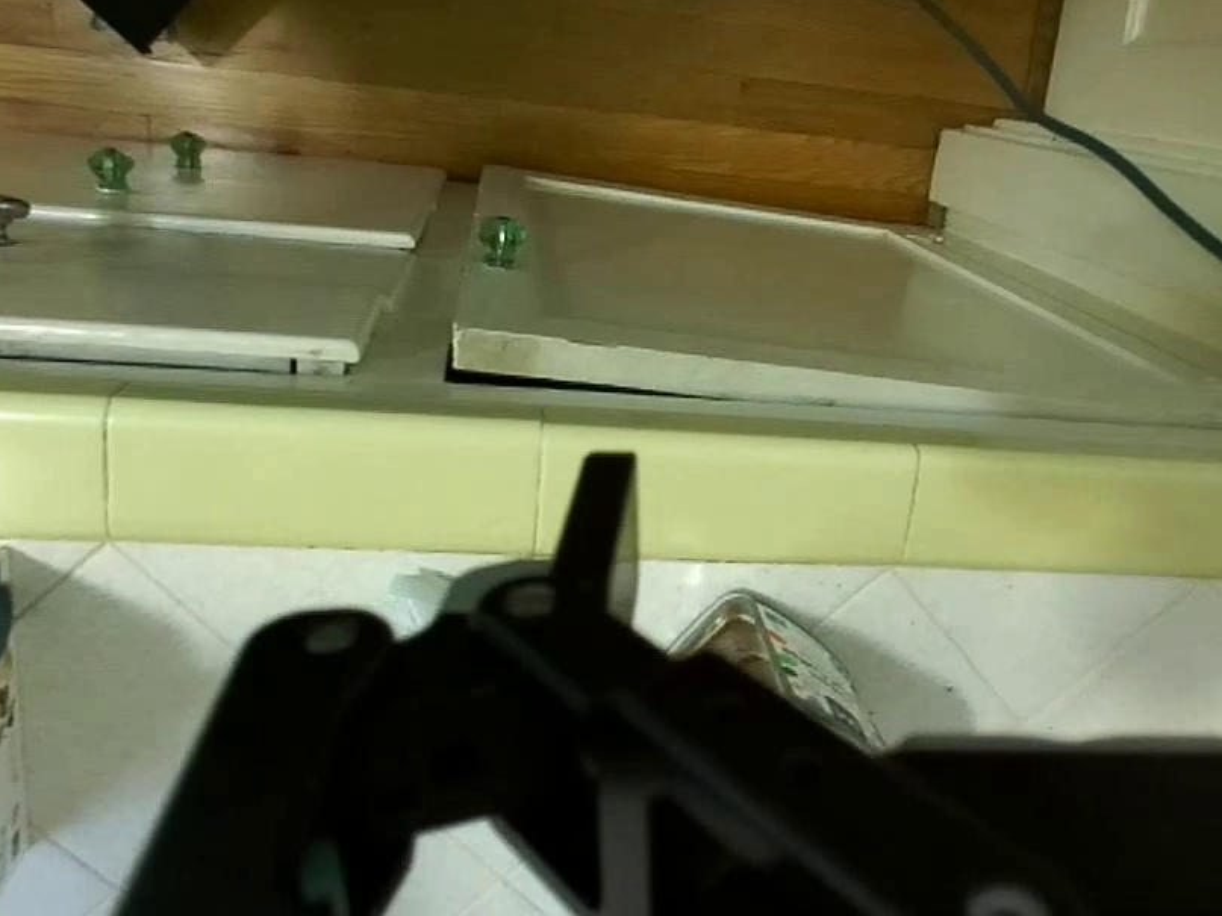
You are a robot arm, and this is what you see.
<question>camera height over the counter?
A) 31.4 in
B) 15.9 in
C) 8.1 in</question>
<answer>B</answer>
